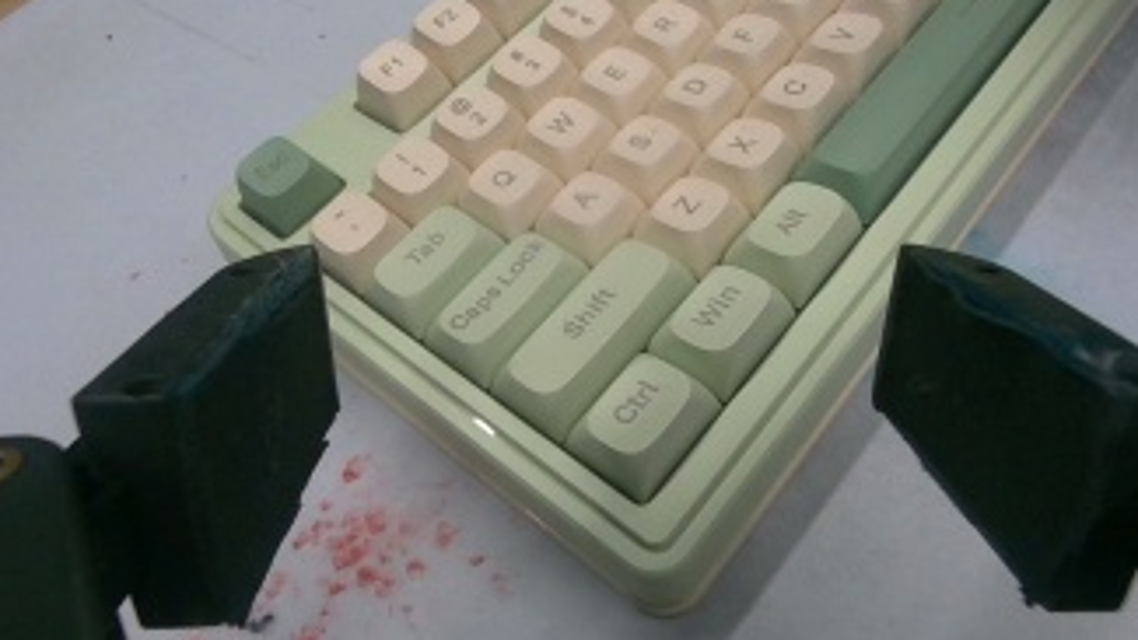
position of the Ctrl key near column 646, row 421 wrt camera, x forward, y left, z up, units m?
0.127, -0.013, -0.013
In the camera's frame, with x forward, y left, z up, what is the (x, y, z) position of the green space bar in m?
0.146, -0.057, 0.036
